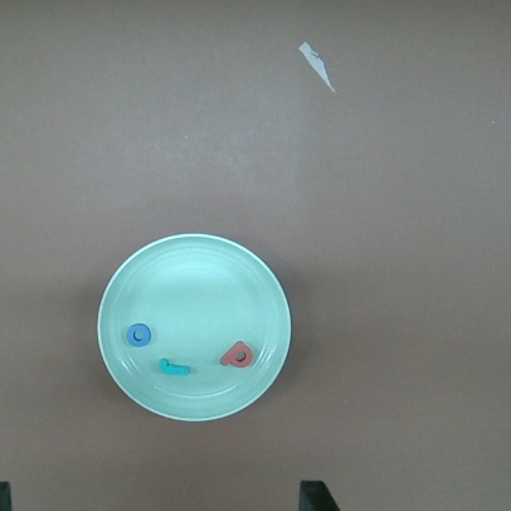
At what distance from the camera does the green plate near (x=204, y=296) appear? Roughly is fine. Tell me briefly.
The green plate near (x=204, y=296) is at a depth of 20 inches.
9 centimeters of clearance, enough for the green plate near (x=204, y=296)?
No.
